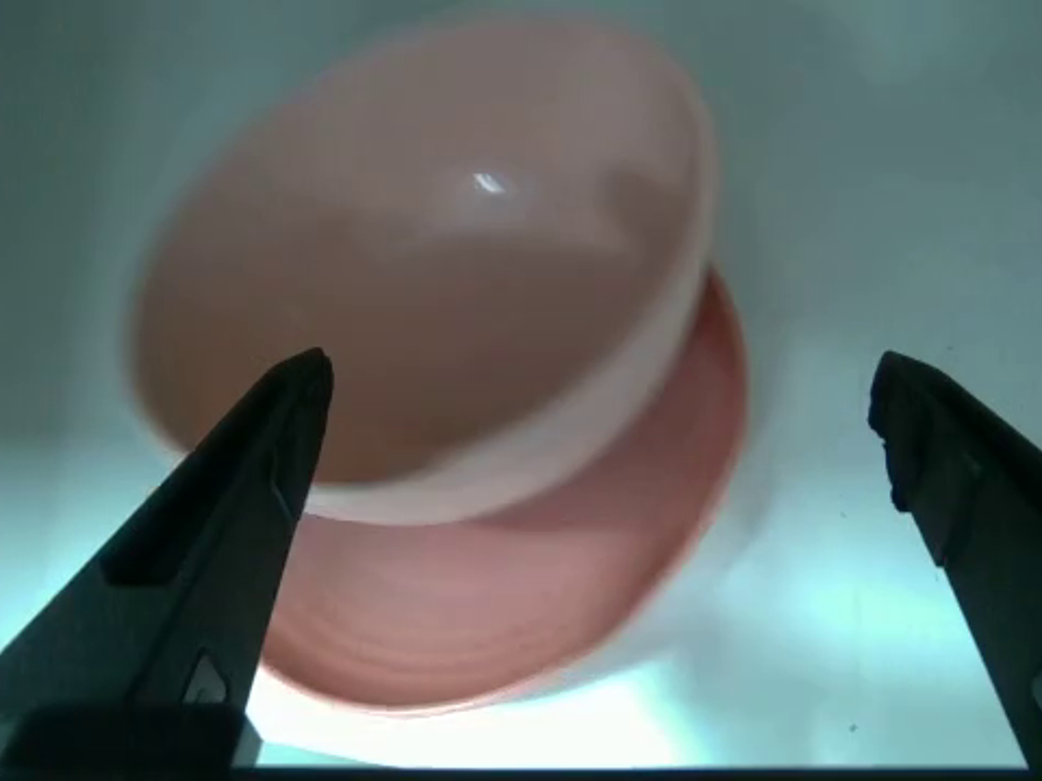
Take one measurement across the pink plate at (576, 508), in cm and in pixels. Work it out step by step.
Physical size: about 12.8 cm
Endpoints: (287, 680), (745, 409)
Apparent size = sqrt((745 - 287)^2 + (680 - 409)^2) = 532 px
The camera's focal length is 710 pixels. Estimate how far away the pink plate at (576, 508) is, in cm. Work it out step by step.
Depth = focal length * physical size / apparent size = 710 * 12.8 / 532 = 17.1 cm
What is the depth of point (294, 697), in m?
0.183
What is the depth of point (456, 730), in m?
0.166
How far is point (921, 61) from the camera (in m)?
0.210
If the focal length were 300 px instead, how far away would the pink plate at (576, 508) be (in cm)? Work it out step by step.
Depth = focal length * physical size / apparent size = 300 * 12.8 / 532 = 7.2 cm
